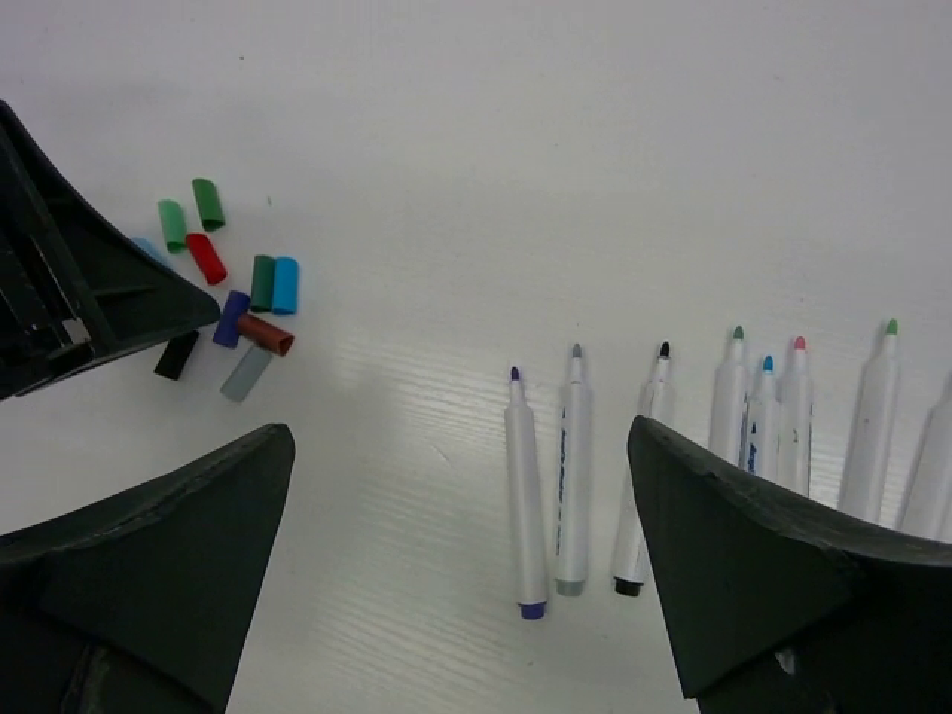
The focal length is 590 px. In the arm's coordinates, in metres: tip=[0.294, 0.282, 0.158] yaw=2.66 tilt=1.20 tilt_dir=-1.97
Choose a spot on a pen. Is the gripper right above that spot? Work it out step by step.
Pen: pixel (521, 423)
Spot straight below the gripper: (527, 487)
Error right in the picture: about -0.001 m
Error up in the picture: about 0.029 m
Picture right, in the arm's axes = (cos(yaw), sin(yaw)) = (cos(2.66), sin(2.66)) = (-0.886, 0.463)
Picture up, in the arm's axes = (-sin(yaw), cos(yaw)) = (-0.463, -0.886)
Move = error right * picture right + error up * picture up = -0.001 * (-0.886, 0.463) + 0.029 * (-0.463, -0.886) = (-0.013, -0.026) m
Target = tip + move = (0.294, 0.282) + (-0.013, -0.026) = (0.281, 0.256) m
Distance to move = sqrt((-0.013)^2 + (-0.026)^2) = 0.029 m
Lined up (within 0.02 m)? 0.029 >= 0.02, so no
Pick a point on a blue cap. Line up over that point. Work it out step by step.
Blue cap: pixel (530, 610)
Spot straight below the gripper: (527, 487)
Error right in the picture: about -0.001 m
Error up in the picture: about -0.052 m
Picture right, in the arm's axes = (cos(yaw), sin(yaw)) = (cos(2.66), sin(2.66)) = (-0.886, 0.463)
Picture up, in the arm's axes = (-sin(yaw), cos(yaw)) = (-0.463, -0.886)
Move = error right * picture right + error up * picture up = -0.001 * (-0.886, 0.463) + (-0.052) * (-0.463, -0.886) = (0.025, 0.046) m
Target = tip + move = (0.294, 0.282) + (0.025, 0.046) = (0.319, 0.328) m
Distance to move = sqrt(0.025^2 + 0.046^2) = 0.052 m
Lined up to begin with (within 0.02 m)? 0.052 >= 0.02, so no
